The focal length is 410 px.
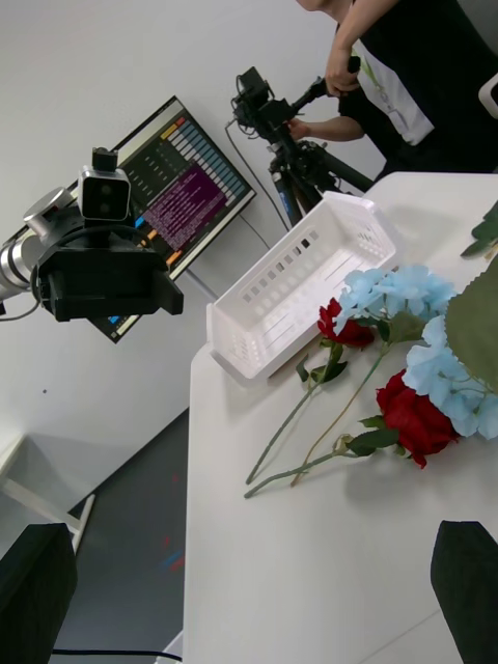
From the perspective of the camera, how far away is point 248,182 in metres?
2.246

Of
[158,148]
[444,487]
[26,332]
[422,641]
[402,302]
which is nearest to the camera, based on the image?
[422,641]

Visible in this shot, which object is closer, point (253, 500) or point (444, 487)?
point (444, 487)

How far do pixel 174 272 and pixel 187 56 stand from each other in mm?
1106

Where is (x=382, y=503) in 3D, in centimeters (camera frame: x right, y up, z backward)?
(13.6, -16.8, -39.9)

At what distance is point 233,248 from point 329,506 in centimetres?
212.8

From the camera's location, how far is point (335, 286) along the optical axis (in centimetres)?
77.7

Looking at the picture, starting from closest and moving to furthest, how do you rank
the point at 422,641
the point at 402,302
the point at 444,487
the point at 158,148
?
1. the point at 422,641
2. the point at 444,487
3. the point at 402,302
4. the point at 158,148

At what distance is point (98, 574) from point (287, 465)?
2.269 meters

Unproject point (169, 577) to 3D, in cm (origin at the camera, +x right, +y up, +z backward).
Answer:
(-33.5, -110.5, -183.0)

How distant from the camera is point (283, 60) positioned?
2.137m

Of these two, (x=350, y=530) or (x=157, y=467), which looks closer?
(x=350, y=530)

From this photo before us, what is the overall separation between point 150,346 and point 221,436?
206.1 cm

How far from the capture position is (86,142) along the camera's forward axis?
216.6 centimetres

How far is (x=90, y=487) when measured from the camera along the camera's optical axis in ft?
9.874

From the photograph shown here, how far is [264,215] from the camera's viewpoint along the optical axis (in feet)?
7.799

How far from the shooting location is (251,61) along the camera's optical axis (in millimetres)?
2118

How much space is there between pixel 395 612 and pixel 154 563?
1.963m

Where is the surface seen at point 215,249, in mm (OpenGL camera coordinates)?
(-169, 500, -2435)

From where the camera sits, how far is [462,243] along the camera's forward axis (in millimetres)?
599

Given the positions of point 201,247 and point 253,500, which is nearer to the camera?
point 253,500

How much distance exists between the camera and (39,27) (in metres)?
1.942

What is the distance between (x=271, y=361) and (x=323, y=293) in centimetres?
20.3
